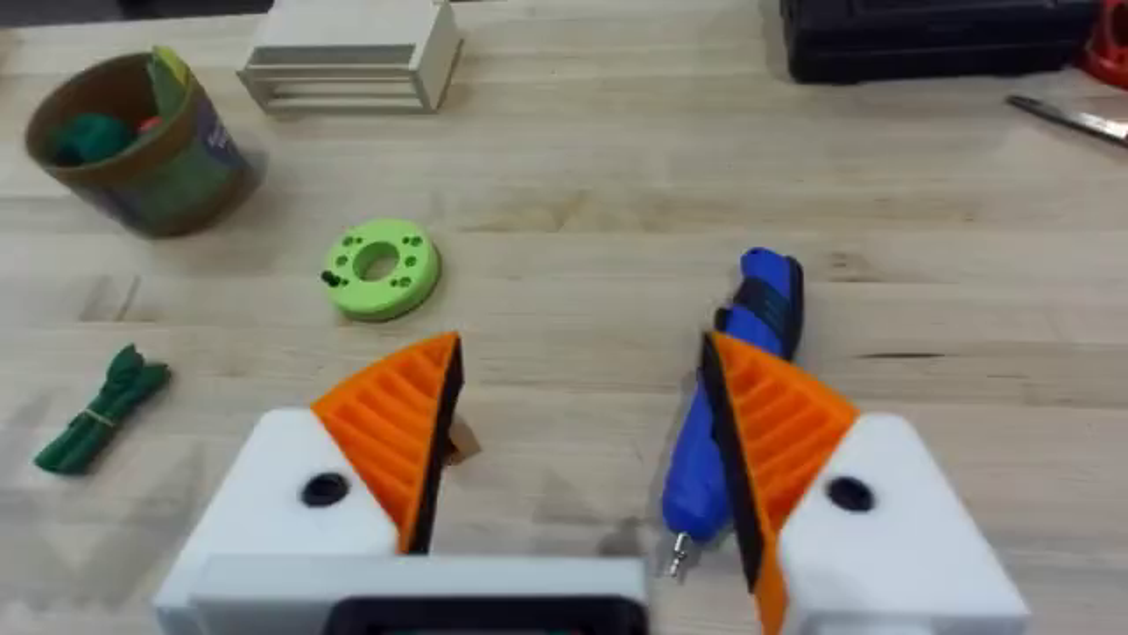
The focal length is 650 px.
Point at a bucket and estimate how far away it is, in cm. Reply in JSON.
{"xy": [166, 184], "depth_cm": 52.1}
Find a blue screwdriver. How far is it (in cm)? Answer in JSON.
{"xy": [762, 318], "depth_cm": 41.9}
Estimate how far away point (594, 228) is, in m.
0.519
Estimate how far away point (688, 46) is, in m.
0.613
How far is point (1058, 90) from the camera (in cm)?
52.8
